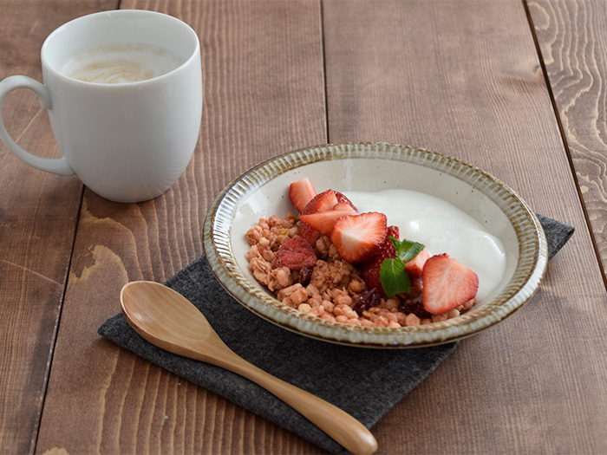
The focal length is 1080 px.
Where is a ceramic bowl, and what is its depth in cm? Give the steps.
Location: (375, 177)
Edges: (206, 221), (544, 244)
Span in the image = sqrt((544 - 206)^2 + (244 - 221)^2) = 339 px
True span: about 17.9 cm
Distance = focal length * true span / span in the image = 1080 * 17.9 / 339 = 57.0 cm
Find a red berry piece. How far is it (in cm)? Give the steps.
Location: (447, 284)
Edges: (427, 311), (461, 263)
Span in the image = sqrt((461 - 427)^2 + (311 - 263)^2) = 59 px
True span: about 2.8 cm
Distance = focal length * true span / span in the image = 1080 * 2.8 / 59 = 51.3 cm
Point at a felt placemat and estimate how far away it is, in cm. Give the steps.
Location: (296, 357)
Edges: (101, 333), (552, 256)
Span in the image = sqrt((552 - 101)^2 + (333 - 256)^2) = 458 px
True span: about 22.3 cm
Distance = focal length * true span / span in the image = 1080 * 22.3 / 458 = 52.6 cm
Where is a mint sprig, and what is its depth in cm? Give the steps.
Location: (397, 267)
Edges: (388, 295), (408, 240)
Span in the image = sqrt((408 - 388)^2 + (295 - 240)^2) = 59 px
True span: about 2.9 cm
Distance = focal length * true span / span in the image = 1080 * 2.9 / 59 = 53.1 cm
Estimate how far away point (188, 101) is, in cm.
61.7
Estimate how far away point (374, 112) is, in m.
0.72
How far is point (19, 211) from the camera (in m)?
0.64
